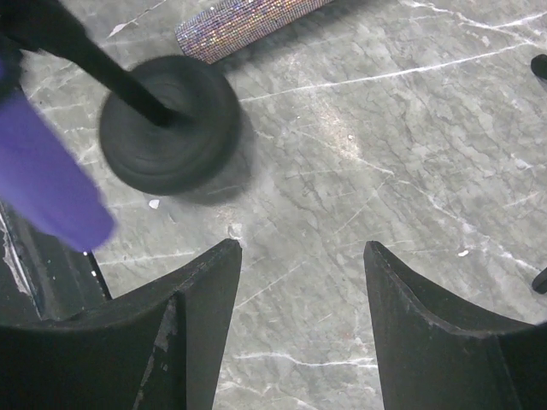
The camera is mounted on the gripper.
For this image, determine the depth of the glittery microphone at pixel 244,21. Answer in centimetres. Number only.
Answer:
30.3
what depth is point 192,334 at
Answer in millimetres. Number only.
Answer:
100
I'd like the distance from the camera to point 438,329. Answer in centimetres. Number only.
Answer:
6.0
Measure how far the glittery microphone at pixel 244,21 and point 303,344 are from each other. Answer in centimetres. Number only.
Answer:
26.5
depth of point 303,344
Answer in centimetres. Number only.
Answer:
29.6
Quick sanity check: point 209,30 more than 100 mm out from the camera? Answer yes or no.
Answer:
Yes
